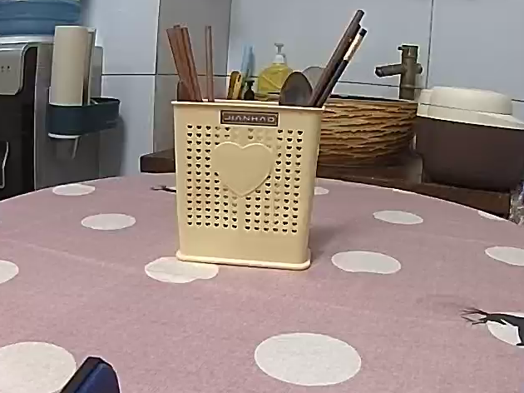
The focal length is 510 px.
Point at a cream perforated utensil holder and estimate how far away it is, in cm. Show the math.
Pixel: (244, 185)
Edge pixels: (176, 177), (313, 188)
Size in the image = sqrt((313 - 176)**2 + (188 - 177)**2) = 137 px
Actual size ~ 13.0 cm
Depth = focal length * actual size / size in the image = 510 * 13.0 / 137 = 48.4 cm
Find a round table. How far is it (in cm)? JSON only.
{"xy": [189, 343], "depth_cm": 33.9}
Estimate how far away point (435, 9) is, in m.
1.31
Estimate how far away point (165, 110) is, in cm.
117.8
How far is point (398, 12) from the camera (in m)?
1.34
